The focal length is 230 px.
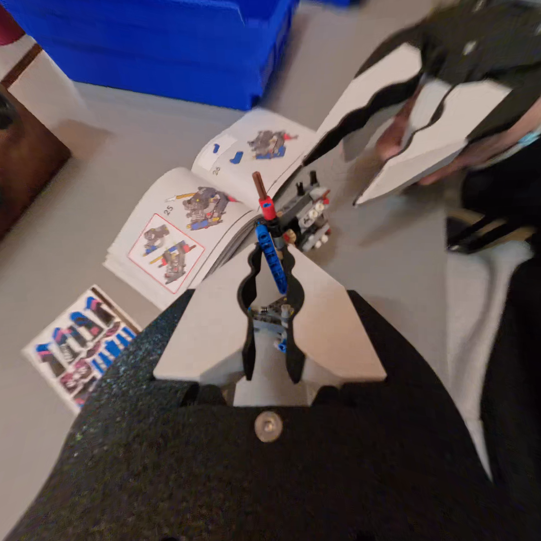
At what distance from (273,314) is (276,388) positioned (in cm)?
6.1

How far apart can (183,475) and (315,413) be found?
2.9 cm

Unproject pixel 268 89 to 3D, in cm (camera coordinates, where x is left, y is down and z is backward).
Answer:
(0.3, -24.2, -30.3)

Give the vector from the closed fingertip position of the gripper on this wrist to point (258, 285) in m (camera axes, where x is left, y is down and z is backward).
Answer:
(0.011, 0.029, -0.064)

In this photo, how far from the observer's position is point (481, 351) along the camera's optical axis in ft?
0.758

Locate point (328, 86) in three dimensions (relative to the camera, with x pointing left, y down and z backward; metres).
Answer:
(-0.077, -0.246, -0.303)

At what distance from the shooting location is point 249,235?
234 millimetres

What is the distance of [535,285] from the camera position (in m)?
0.242

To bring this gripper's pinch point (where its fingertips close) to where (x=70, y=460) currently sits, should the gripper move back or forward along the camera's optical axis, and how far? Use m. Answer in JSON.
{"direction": "back", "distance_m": 0.105}

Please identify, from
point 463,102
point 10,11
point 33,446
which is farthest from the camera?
point 10,11

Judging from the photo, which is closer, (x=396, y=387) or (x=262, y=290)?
(x=396, y=387)

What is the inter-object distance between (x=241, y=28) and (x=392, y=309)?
11.45 inches

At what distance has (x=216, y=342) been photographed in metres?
0.073

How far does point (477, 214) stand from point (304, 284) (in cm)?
30.2

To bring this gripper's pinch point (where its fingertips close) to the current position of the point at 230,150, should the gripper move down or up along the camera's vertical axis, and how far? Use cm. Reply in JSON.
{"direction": "up", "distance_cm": 12.1}

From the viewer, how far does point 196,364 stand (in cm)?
6.7

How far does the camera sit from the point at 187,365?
67 millimetres

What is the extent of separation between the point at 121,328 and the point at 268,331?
0.441ft

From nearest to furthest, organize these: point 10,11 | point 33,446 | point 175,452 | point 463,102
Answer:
1. point 175,452
2. point 463,102
3. point 33,446
4. point 10,11

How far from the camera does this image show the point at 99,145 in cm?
27.6

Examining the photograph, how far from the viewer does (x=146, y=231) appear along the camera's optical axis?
0.222 metres

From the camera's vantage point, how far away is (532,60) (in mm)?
124

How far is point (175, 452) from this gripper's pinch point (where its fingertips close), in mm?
120

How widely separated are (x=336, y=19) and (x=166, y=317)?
510 millimetres

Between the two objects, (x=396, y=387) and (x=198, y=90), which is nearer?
(x=396, y=387)

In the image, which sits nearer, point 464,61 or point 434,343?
point 464,61

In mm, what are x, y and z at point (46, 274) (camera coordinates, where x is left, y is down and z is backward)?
(222, 4, -224)
